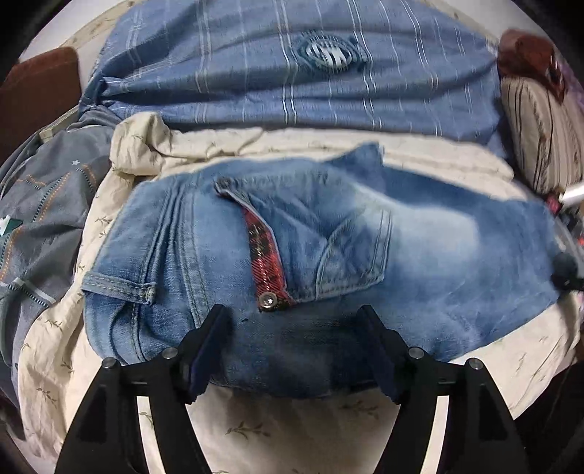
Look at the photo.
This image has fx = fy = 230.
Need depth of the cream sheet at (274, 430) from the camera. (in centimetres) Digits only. 9.9
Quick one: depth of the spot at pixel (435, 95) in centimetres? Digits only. 33.1
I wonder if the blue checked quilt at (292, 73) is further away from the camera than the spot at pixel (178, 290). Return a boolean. True
